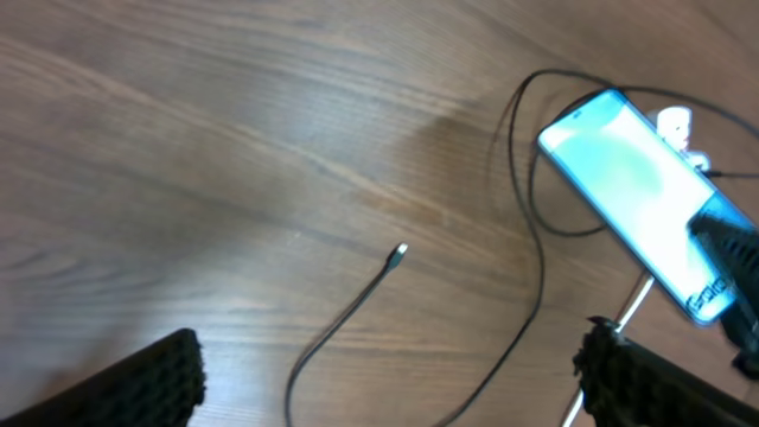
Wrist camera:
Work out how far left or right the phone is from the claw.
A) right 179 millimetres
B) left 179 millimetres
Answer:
A
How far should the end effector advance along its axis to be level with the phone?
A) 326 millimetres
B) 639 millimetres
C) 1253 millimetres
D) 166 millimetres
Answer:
D
